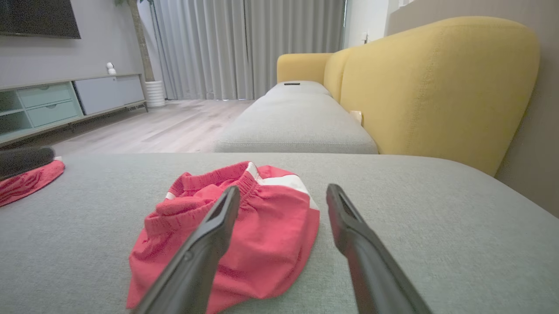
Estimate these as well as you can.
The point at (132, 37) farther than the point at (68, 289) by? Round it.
Around 2.80 m.

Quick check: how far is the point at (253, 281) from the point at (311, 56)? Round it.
Around 2.97 m.

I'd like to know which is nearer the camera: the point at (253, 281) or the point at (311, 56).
The point at (253, 281).

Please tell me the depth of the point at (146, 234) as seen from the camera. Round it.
Around 0.21 m.

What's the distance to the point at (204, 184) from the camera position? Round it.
Around 0.25 m.

